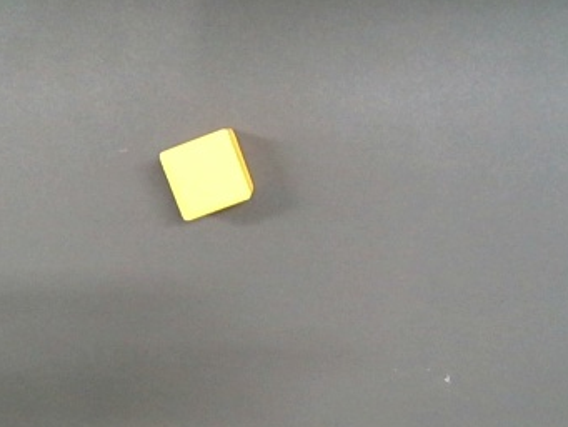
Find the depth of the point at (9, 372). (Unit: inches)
That's 20.2 inches.
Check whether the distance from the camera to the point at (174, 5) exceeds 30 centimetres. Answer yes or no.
Yes.
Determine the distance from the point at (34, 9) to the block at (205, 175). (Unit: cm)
Somewhere around 18.7 centimetres.
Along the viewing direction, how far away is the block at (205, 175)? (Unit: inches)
Approximately 17.3 inches.
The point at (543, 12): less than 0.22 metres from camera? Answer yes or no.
No.
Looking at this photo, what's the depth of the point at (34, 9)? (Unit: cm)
Close to 47.8 centimetres.
